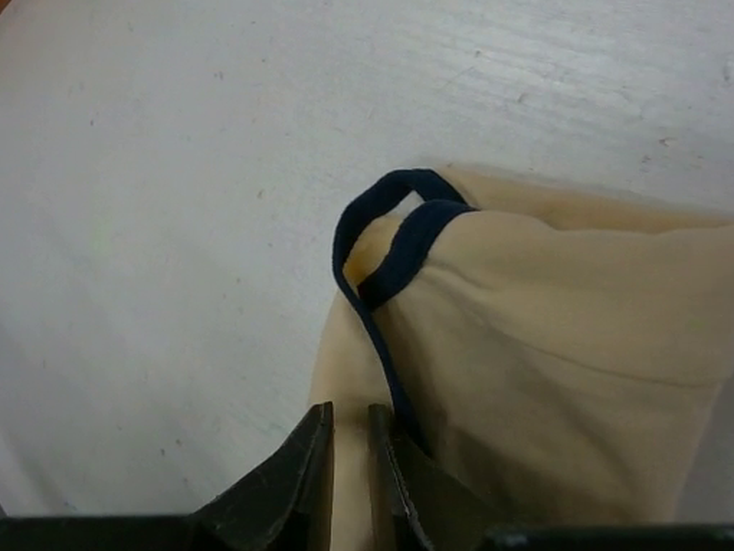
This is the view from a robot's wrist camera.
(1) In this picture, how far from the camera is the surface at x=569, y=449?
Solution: 4.4 inches
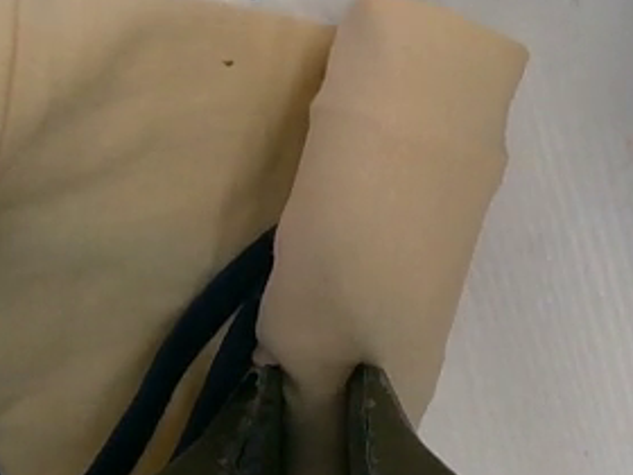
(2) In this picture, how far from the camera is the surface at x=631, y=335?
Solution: 7.8 inches
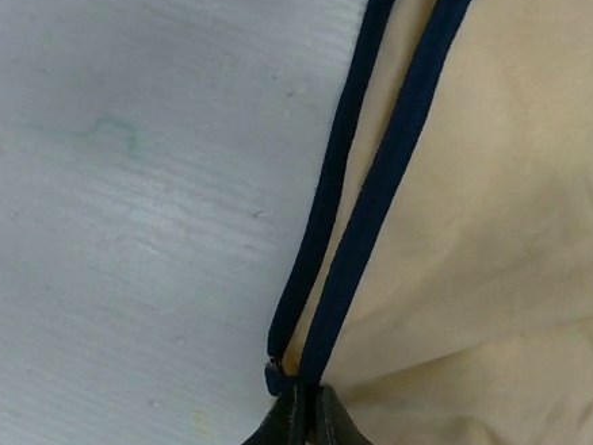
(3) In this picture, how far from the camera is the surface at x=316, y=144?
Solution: 5.9 inches
